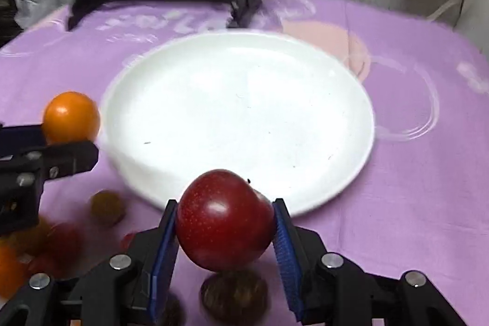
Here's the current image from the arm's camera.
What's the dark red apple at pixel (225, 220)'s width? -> 3.7 centimetres.
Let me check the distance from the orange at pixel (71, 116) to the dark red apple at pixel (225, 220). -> 10.8 centimetres.
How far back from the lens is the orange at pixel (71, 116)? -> 14.3 centimetres.
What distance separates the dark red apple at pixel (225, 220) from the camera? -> 9.4 centimetres.
